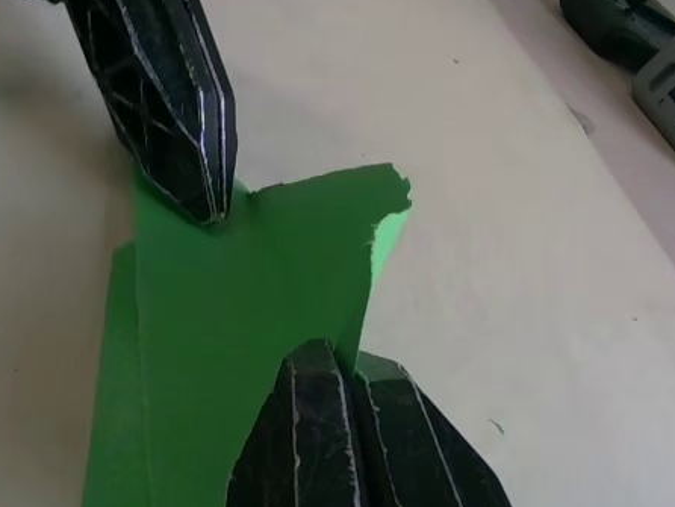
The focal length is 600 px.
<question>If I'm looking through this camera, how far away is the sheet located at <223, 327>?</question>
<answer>5.1 inches</answer>
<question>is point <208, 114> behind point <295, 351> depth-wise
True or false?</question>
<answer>true</answer>
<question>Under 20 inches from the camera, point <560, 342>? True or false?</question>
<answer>true</answer>
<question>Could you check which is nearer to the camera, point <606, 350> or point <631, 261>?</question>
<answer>point <606, 350></answer>
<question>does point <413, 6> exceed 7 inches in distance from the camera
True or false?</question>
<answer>true</answer>
